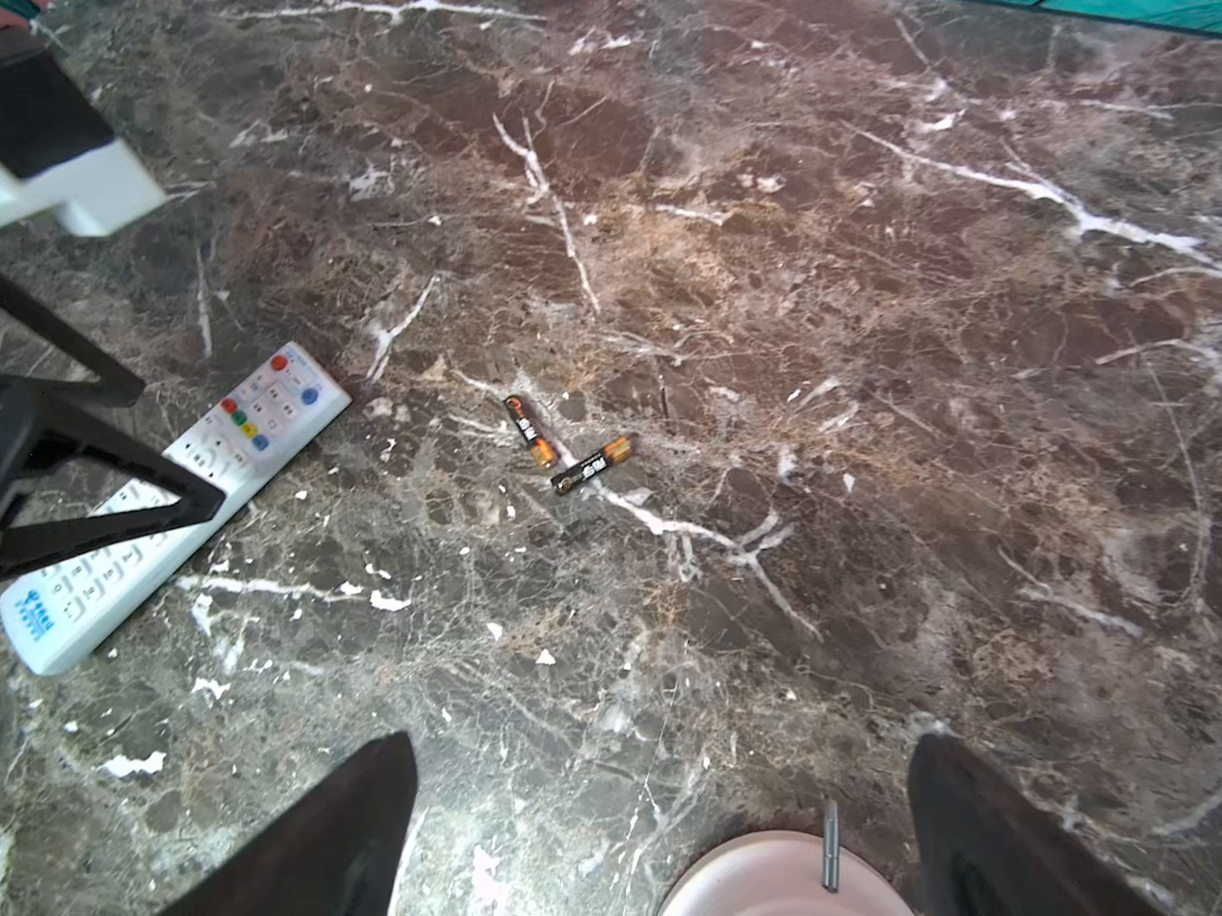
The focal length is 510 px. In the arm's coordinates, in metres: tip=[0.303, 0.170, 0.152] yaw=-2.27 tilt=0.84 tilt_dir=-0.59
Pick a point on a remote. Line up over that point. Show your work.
Remote: at (65, 605)
Going straight down, the gripper lands at: (690, 721)
Gap right in the picture: about -0.302 m
Gap up in the picture: about 0.049 m
Picture right, in the arm's axes = (cos(yaw), sin(yaw)) = (cos(-2.27), sin(-2.27)) = (-0.644, -0.765)
Picture up, in the arm's axes = (-sin(yaw), cos(yaw)) = (0.765, -0.644)
Move = gap right * picture right + gap up * picture up = -0.302 * (-0.644, -0.765) + 0.049 * (0.765, -0.644) = (0.232, 0.199) m
New position = tip + move = (0.303, 0.170) + (0.232, 0.199) = (0.535, 0.369) m
Length of the move = sqrt(0.232^2 + 0.199^2) = 0.306 m
Already lined up (within 0.02 m)? 0.306 >= 0.02, so no
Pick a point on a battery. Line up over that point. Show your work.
Battery: at (615, 453)
Going straight down, the gripper lands at: (690, 721)
Gap right in the picture: about -0.034 m
Gap up in the picture: about 0.116 m
Picture right, in the arm's axes = (cos(yaw), sin(yaw)) = (cos(-2.27), sin(-2.27)) = (-0.644, -0.765)
Picture up, in the arm's axes = (-sin(yaw), cos(yaw)) = (0.765, -0.644)
Move = gap right * picture right + gap up * picture up = -0.034 * (-0.644, -0.765) + 0.116 * (0.765, -0.644) = (0.111, -0.049) m
New position = tip + move = (0.303, 0.170) + (0.111, -0.049) = (0.414, 0.121) m
Length of the move = sqrt(0.111^2 + (-0.049)^2) = 0.121 m
Already lined up (within 0.02 m)? 0.121 >= 0.02, so no
